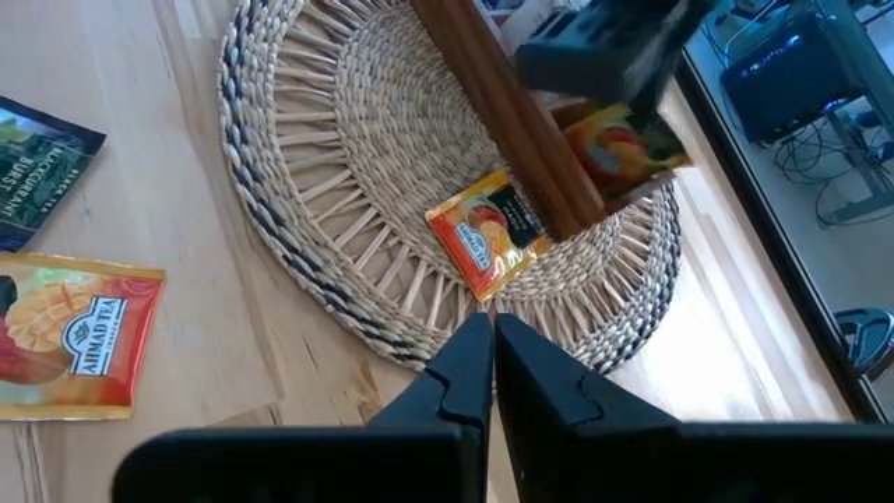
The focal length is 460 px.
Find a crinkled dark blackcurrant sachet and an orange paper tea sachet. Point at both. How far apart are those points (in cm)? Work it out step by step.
Crinkled dark blackcurrant sachet: pixel (48, 147), depth ~ 20.3 cm
Orange paper tea sachet: pixel (78, 305), depth ~ 18.8 cm
Gap in the image plane ~ 7.4 cm
Depth gap = 20.3 - 18.8 = 1.5 cm
Total distance = sqrt(gap in the image plane**2 + depth gap**2) = sqrt(7.4**2 + 1.5**2) = 7.6 cm
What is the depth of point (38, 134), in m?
0.203
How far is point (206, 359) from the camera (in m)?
0.205
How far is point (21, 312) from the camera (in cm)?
17.8
